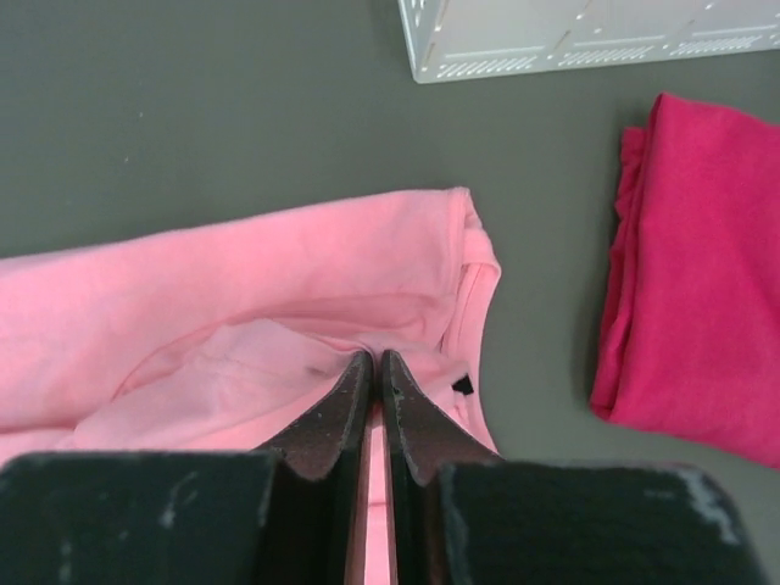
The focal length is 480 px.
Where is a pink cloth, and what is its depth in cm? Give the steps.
Location: (689, 352)
Opposite edges: (684, 436), (725, 107)
Size in the image = sqrt((725 - 684)^2 + (436 - 107)^2) = 332 px
Physical size ≈ 19.5 cm
Distance = focal length * physical size / size in the image = 480 * 19.5 / 332 = 28.2 cm
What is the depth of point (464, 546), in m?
0.030
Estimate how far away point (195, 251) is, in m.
0.258
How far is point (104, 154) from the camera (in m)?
0.264
